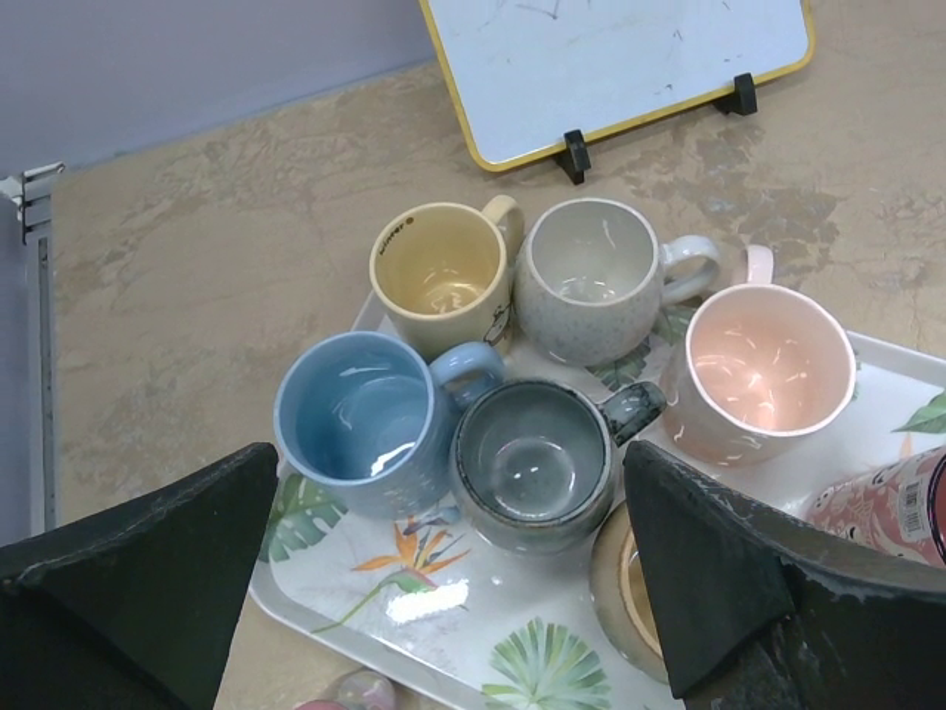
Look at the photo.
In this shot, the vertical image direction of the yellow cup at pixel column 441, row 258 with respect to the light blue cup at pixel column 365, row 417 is up.
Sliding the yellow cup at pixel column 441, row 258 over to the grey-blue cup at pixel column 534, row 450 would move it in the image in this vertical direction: down.
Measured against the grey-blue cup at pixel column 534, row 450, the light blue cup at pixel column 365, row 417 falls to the left in the image.
